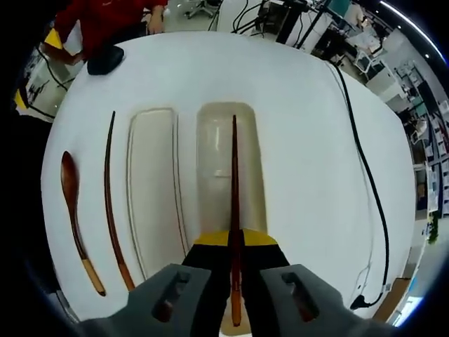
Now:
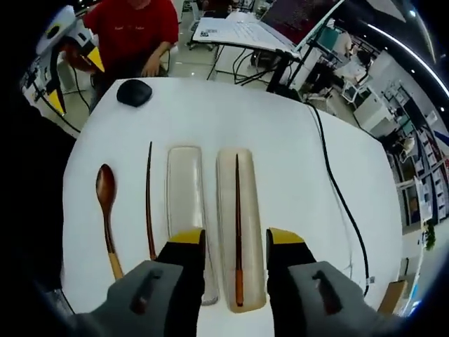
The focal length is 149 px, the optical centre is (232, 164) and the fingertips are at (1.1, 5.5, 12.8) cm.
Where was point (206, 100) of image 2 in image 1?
[192, 50]
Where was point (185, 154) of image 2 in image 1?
[153, 119]
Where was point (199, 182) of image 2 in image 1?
[172, 155]
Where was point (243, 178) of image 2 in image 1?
[241, 146]
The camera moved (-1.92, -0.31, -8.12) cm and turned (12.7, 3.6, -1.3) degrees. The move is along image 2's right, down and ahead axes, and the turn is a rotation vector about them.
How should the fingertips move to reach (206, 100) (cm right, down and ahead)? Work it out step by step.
In image 1: (192, 50)
Lens distortion: too large to triangulate
Estimated depth ≈ 28.9 cm
Right of the camera ≈ -5.4 cm
Down from the camera ≈ -13.5 cm
Offset = (right, down, depth) - fingertips = (-5.4, -13.5, 28.9) - (1.1, 5.5, 12.8) = (-6.5, -19.0, 16.1) cm
If I closed now, would that point be between the fingertips? no
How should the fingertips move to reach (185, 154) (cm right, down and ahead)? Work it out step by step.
In image 1: (153, 119)
Lens distortion: too large to triangulate
Estimated depth ≈ 22.2 cm
Right of the camera ≈ -7.3 cm
Down from the camera ≈ -1.5 cm
Offset = (right, down, depth) - fingertips = (-7.3, -1.5, 22.2) - (1.1, 5.5, 12.8) = (-8.4, -7.0, 9.4) cm
If I closed now, would that point be between the fingertips? no
